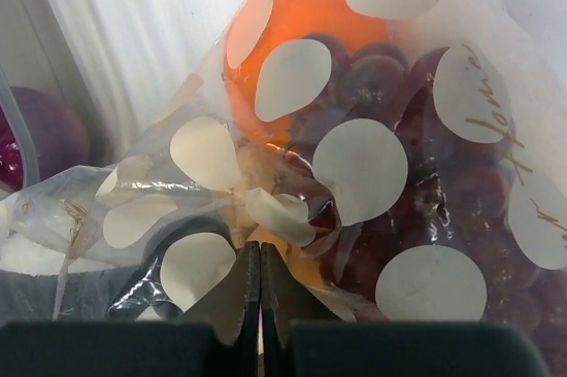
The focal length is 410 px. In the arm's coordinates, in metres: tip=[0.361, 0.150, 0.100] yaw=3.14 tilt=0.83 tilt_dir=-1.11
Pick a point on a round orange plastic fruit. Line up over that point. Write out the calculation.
Round orange plastic fruit: pixel (309, 4)
Going straight down, the gripper lands at: (332, 213)
Offset right in the image ≈ 0.020 m, ignoring height (the point only appears left of the landing spot because of the viewpoint)
Offset up in the image ≈ 0.083 m
Image right, in the arm's axes = (cos(yaw), sin(yaw)) = (cos(3.14), sin(3.14)) = (-1.000, 0.002)
Image up, in the arm's axes = (-sin(yaw), cos(yaw)) = (-0.002, -1.000)
Move = offset right * image right + offset up * image up = 0.020 * (-1.000, 0.002) + 0.083 * (-0.002, -1.000) = (-0.020, -0.083) m
New position = tip + move = (0.361, 0.150) + (-0.020, -0.083) = (0.341, 0.067) m
Distance to move = sqrt((-0.020)^2 + (-0.083)^2) = 0.085 m
Lined up already (within 0.02 m)? 0.085 >= 0.02, so no
